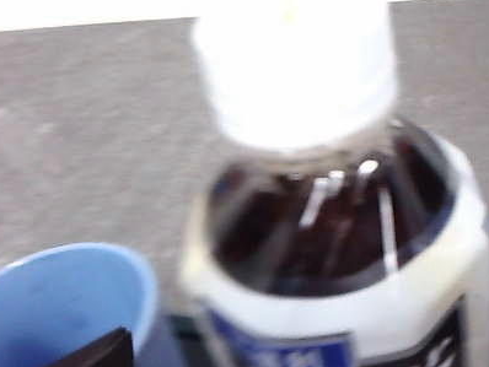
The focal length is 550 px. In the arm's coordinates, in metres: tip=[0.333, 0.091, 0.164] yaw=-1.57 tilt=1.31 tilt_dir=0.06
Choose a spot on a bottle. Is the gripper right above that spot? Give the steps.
Bottle: at (338, 262)
Where the gripper would land: (332, 343)
Error right in the picture ≈ 0.008 m
Error up in the picture ≈ -0.013 m, ignoring height (the point only appears above the landing spot because of the viewpoint)
Picture right, in the arm's axes = (cos(yaw), sin(yaw)) = (cos(-1.57), sin(-1.57)) = (0.001, -1.000)
Picture up, in the arm's axes = (-sin(yaw), cos(yaw)) = (1.000, 0.001)
Move = error right × picture right + error up × picture up = 0.008 × (0.001, -1.000) + (-0.013) × (1.000, 0.001) = (-0.013, -0.008) m
Goal = tip + move = (0.333, 0.091) + (-0.013, -0.008) = (0.320, 0.083) m
Length of the move = √((-0.013)² + (-0.008)²) = 0.015 m
Lined up (within 0.02 m)? 0.015 < 0.02, so yes
